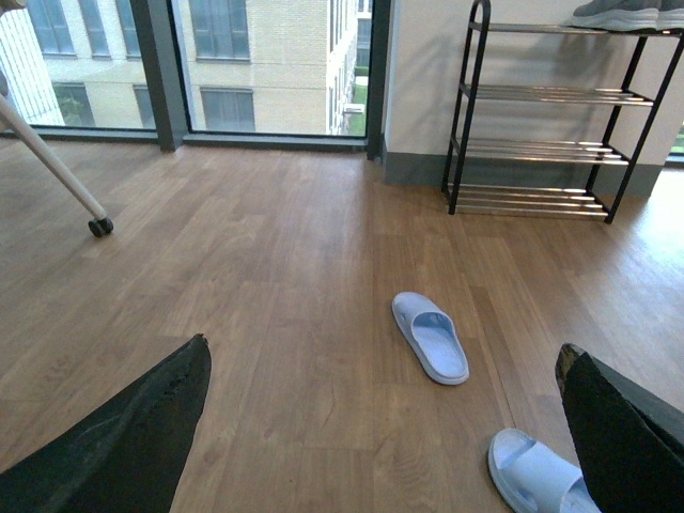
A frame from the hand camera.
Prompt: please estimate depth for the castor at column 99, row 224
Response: 46.5 in.

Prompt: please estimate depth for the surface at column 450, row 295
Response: 37.1 in.

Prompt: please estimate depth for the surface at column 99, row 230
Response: 46.6 in.

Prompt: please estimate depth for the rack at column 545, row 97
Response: 48.8 in.

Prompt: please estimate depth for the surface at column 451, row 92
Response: 53.4 in.

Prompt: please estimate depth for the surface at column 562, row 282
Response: 38.8 in.

